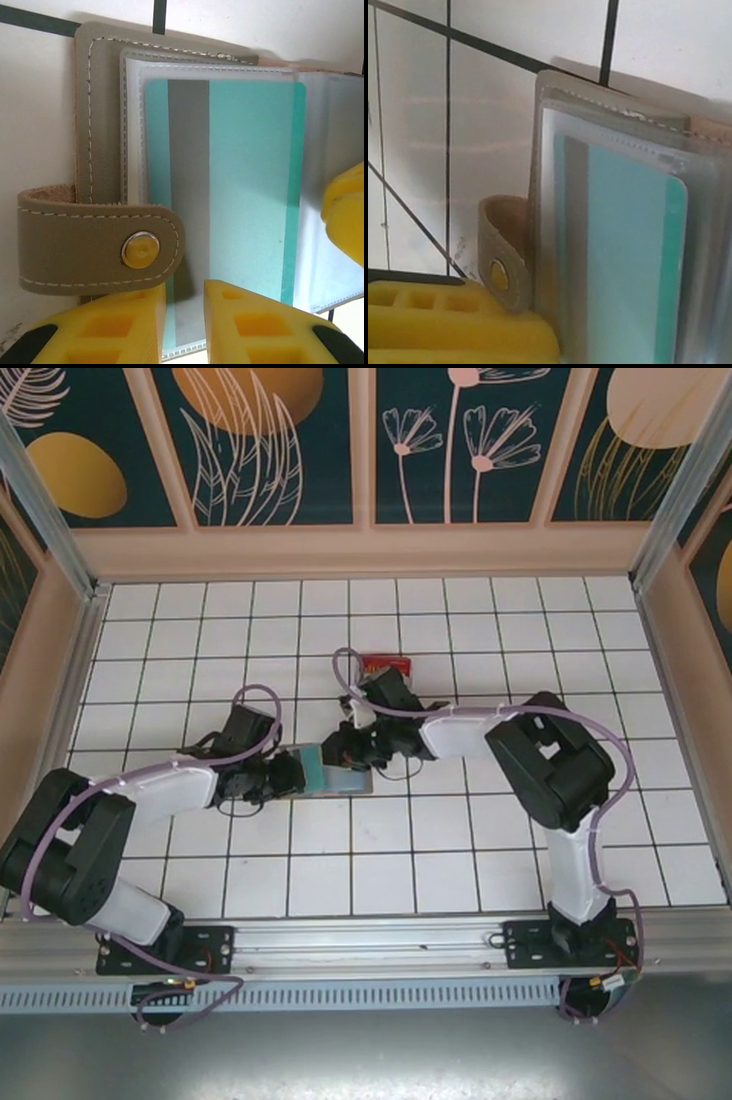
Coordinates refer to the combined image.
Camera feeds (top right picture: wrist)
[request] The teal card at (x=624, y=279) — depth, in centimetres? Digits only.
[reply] 11.1
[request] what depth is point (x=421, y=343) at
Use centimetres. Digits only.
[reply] 14.0
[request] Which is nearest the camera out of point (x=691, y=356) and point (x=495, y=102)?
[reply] point (x=691, y=356)
